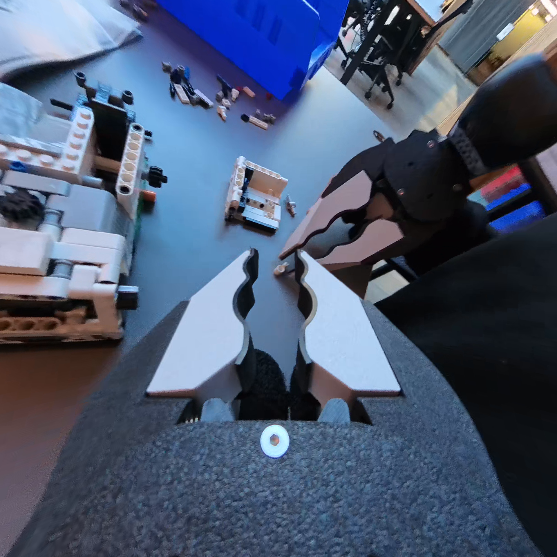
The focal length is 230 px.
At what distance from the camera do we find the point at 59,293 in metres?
0.093

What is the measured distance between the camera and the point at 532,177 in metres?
0.431

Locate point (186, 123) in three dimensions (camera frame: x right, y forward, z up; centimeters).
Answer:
(-9.8, 24.8, 16.4)

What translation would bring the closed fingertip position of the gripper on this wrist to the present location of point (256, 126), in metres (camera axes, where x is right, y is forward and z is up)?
(-0.029, 0.147, 0.180)

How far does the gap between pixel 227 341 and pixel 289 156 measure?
293mm

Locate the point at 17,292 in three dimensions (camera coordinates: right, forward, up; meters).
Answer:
(-0.098, 0.088, -0.005)

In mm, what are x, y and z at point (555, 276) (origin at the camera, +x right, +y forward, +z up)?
(198, 168, 2)

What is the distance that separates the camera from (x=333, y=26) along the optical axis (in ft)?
1.320

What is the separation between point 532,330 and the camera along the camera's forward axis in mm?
153

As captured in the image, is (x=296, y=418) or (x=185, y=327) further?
(x=296, y=418)

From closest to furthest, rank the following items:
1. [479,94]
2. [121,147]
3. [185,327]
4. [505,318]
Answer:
[185,327], [479,94], [121,147], [505,318]

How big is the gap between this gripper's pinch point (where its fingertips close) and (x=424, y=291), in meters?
0.205

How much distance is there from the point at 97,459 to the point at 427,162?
246 millimetres

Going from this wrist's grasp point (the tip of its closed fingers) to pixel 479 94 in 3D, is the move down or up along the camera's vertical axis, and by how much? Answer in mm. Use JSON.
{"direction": "up", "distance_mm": 78}

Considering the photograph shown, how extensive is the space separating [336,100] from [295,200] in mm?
306

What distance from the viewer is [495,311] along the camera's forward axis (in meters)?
0.177

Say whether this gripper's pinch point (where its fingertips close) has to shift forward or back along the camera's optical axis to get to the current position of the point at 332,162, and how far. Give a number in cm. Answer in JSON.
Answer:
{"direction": "forward", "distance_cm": 19.5}

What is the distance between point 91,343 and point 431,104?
201.36 inches

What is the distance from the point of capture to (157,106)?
0.240m

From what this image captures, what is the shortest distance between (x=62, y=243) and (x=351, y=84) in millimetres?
3378

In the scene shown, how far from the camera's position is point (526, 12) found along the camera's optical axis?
3.860 m

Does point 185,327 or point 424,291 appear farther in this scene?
point 424,291

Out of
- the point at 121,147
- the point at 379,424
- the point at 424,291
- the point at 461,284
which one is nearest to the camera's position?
the point at 379,424

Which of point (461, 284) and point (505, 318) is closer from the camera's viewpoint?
point (505, 318)

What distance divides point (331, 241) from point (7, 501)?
292 millimetres

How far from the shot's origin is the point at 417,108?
326.0cm

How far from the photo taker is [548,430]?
132mm
